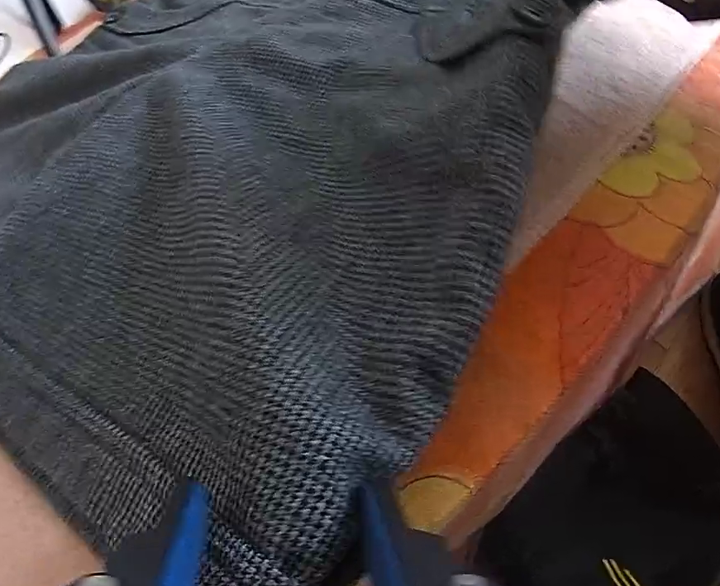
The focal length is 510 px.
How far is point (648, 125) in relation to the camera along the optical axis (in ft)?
0.675

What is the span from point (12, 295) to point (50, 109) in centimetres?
16.7

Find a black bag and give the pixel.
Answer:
(623, 539)

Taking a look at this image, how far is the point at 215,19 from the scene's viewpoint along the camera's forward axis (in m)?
0.304

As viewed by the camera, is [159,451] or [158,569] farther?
[159,451]

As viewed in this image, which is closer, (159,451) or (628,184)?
(159,451)

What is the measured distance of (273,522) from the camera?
11.4 centimetres

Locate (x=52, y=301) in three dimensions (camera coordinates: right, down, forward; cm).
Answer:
(-12.1, 0.1, 17.6)

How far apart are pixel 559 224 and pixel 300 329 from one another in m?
0.102

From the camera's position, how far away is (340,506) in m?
0.117

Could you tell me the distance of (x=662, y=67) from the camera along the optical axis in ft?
0.782

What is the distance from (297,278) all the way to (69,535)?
0.119 meters

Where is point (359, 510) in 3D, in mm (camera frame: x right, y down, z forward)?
(1, 51, 114)

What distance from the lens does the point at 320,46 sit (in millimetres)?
232

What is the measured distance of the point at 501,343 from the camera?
6.03 inches

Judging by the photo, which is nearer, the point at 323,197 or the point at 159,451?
the point at 159,451

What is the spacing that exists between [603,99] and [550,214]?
9.4 cm

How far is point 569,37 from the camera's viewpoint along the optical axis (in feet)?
0.858

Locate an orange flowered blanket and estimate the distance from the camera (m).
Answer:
(623, 207), 0.177 m
